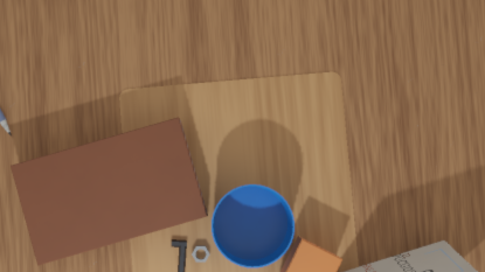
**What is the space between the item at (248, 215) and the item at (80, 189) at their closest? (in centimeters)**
0.5cm

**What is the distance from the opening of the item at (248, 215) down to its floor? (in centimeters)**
5.7cm

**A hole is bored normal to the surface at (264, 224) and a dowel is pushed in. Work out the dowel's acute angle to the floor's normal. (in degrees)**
0 deg

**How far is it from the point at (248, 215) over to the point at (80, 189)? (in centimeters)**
17.3cm

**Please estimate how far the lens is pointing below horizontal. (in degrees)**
86 deg

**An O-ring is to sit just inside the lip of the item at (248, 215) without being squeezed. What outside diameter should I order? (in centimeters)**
7.7cm

